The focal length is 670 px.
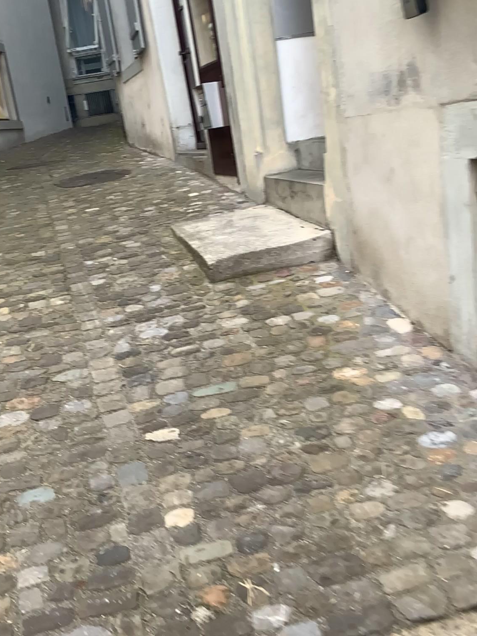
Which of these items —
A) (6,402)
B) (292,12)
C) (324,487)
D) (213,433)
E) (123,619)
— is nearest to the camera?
(123,619)

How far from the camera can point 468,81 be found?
79.7 inches

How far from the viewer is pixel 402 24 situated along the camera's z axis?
91.2 inches

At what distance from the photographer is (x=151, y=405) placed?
233 centimetres

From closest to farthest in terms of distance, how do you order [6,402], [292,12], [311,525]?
[311,525] → [6,402] → [292,12]

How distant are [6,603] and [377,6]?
2.29 metres

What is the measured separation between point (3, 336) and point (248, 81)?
7.61 ft

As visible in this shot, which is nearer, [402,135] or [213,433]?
[213,433]

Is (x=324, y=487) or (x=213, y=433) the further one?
(x=213, y=433)

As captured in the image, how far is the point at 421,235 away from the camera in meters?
2.50

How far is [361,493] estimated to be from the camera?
5.99ft

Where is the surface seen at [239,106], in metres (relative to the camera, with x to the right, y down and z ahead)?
(0.01, -1.40, 4.38)

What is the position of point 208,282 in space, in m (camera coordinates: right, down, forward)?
(-0.15, -0.17, 3.26)

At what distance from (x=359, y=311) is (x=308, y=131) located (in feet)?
6.44

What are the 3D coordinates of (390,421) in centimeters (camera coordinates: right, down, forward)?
(48, 33, 212)

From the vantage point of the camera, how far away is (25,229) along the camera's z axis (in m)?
4.74

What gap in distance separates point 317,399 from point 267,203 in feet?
7.35

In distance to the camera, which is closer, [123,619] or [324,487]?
[123,619]

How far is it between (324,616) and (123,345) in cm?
153

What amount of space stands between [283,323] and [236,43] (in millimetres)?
2328

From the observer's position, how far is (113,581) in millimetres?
1632

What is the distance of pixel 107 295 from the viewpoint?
3271 millimetres

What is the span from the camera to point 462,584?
1520 millimetres
